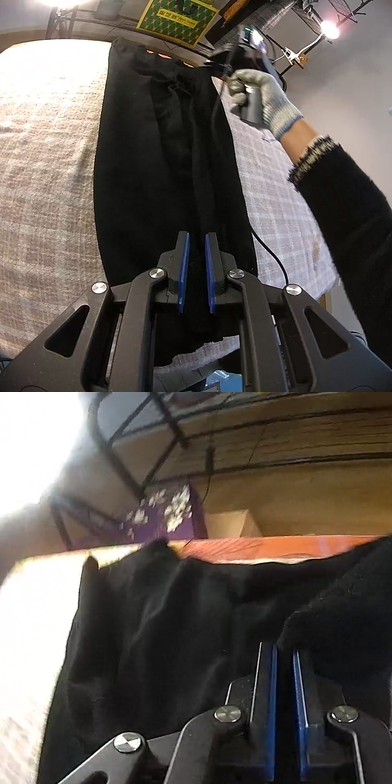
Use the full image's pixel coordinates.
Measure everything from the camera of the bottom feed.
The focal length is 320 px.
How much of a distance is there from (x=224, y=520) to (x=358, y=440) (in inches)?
16.82

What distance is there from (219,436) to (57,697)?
99.0cm

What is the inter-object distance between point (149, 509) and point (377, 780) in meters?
0.647

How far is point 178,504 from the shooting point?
613mm

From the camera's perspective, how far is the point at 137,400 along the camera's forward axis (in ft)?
2.935

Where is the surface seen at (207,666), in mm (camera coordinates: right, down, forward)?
(6, 52, 210)

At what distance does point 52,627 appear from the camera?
355 millimetres

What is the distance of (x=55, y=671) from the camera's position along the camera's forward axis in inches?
12.15

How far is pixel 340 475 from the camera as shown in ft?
2.296

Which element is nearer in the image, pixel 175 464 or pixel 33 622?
pixel 33 622

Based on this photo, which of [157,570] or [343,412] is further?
[343,412]

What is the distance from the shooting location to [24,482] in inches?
18.27

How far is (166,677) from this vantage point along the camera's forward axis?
0.720 feet

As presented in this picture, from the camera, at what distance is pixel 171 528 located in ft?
1.917

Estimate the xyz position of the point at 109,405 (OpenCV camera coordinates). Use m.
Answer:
(-0.307, -0.555, 0.886)

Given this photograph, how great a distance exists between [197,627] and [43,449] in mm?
414

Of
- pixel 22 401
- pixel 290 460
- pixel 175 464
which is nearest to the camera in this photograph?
pixel 22 401
